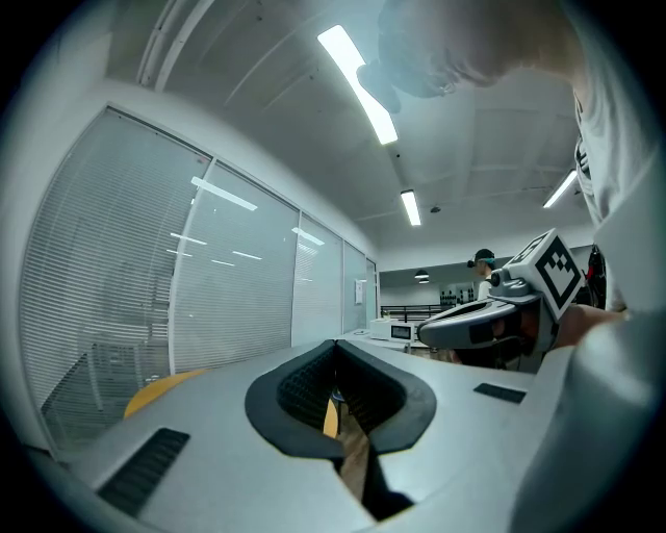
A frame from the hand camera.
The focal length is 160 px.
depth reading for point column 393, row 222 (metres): 3.9
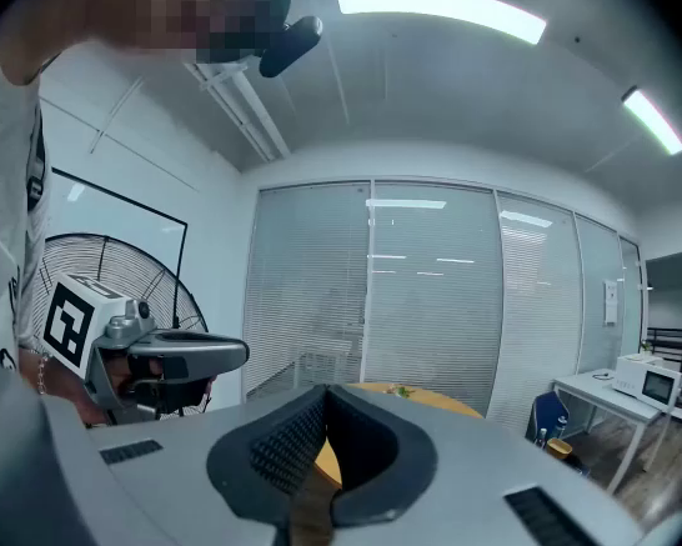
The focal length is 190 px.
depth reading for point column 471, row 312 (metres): 1.3
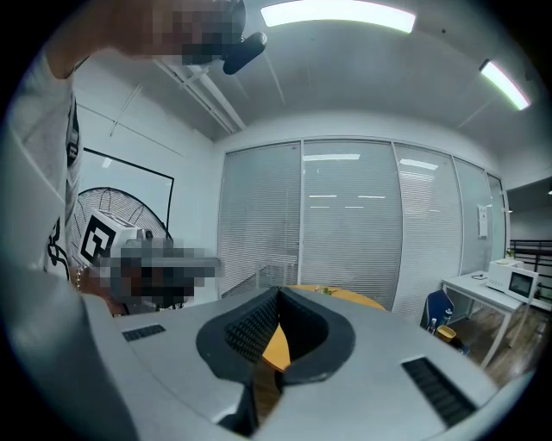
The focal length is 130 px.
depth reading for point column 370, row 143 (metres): 1.2
